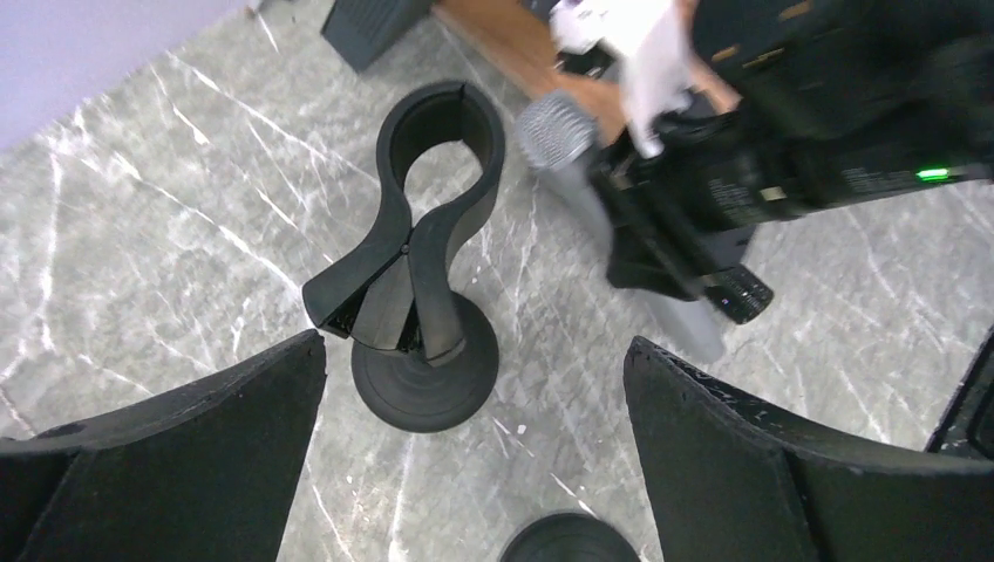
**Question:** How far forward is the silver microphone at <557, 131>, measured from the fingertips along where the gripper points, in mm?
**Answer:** about 175 mm

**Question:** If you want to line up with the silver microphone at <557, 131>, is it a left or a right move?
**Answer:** right

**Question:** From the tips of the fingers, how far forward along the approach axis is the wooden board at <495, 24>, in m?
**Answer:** about 0.414 m

